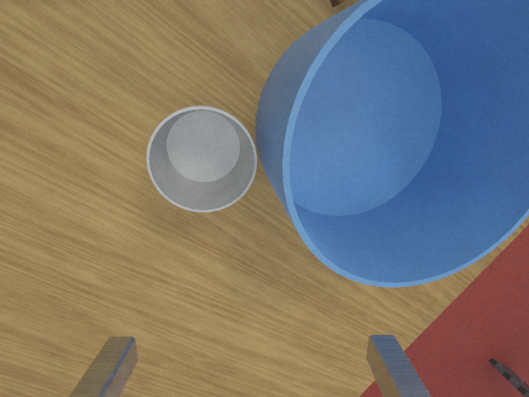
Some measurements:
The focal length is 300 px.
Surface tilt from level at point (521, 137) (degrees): 89
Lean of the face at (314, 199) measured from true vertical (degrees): 90
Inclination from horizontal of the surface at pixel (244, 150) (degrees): 81
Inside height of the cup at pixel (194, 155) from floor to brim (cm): 4.7
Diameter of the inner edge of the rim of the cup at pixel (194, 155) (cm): 6.8
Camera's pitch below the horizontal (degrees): 66
